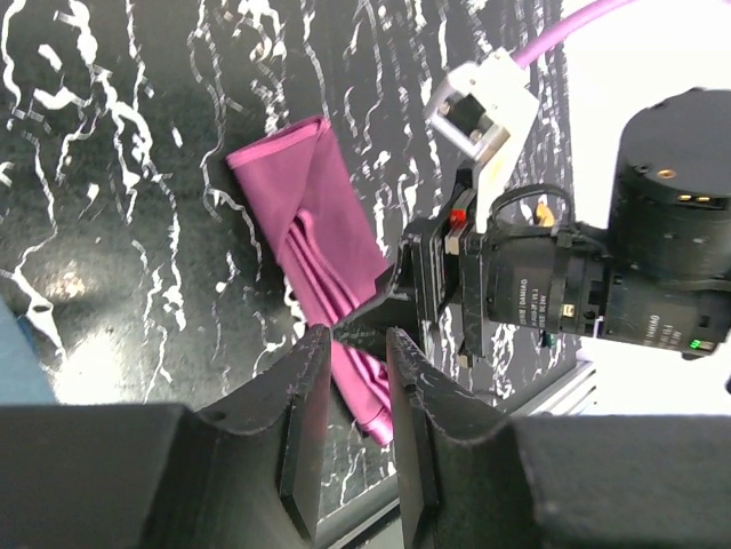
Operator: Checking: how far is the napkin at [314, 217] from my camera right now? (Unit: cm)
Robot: 32.1
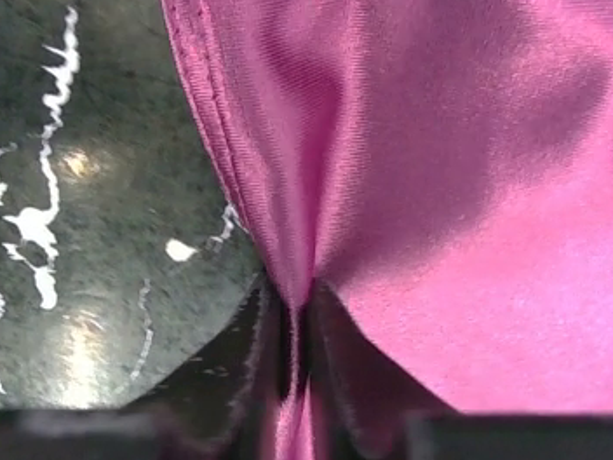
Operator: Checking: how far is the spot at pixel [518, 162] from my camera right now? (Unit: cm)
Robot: 12.9
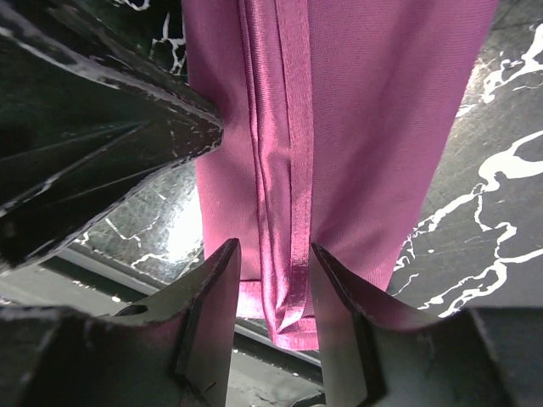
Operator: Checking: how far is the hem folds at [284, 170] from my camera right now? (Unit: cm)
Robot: 12.9
